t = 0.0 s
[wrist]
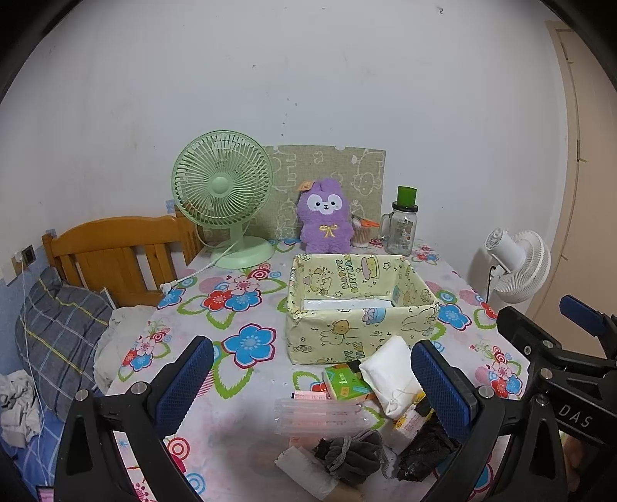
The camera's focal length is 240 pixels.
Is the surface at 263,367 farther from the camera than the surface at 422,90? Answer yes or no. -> No.
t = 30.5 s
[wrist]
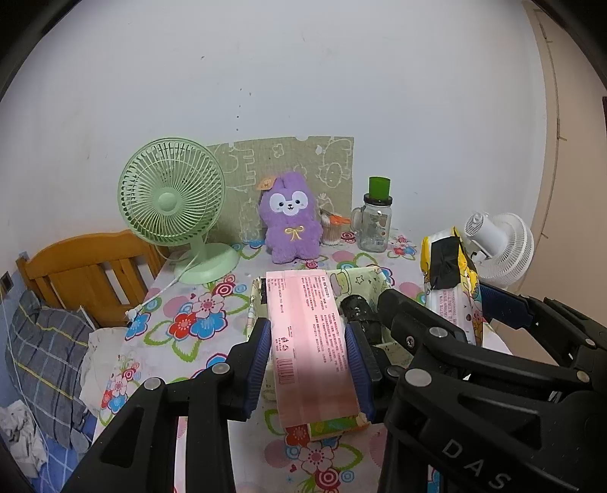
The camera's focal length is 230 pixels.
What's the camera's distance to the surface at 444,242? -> About 11.3 cm.
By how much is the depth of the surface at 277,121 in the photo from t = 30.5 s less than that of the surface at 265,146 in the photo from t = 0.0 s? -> 9.2 cm.
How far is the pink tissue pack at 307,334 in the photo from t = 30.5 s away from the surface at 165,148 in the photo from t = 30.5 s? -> About 38.9 cm.
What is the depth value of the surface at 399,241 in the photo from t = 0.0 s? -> About 61.1 cm.
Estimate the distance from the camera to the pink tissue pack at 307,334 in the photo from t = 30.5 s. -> About 11.9 cm.
